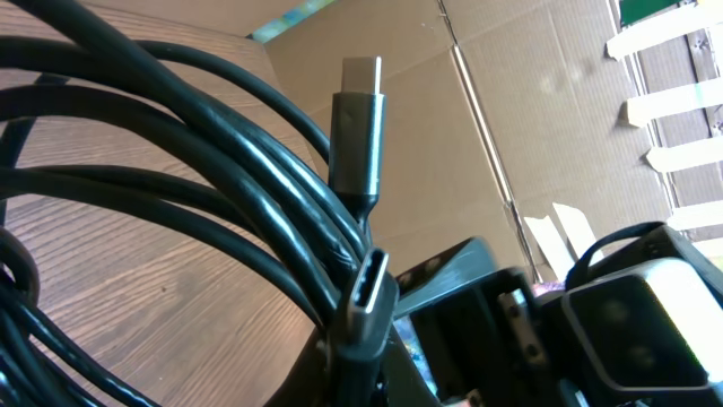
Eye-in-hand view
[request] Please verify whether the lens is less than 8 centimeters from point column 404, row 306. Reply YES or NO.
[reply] NO.
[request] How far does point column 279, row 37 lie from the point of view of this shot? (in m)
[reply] The depth is 0.941 meters.
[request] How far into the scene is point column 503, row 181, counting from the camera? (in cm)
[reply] The depth is 87.2 centimeters.
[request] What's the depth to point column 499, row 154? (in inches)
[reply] About 33.7 inches.
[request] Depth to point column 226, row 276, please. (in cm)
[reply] Around 60.7 centimeters.
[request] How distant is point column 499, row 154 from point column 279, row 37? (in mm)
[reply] 624 millimeters
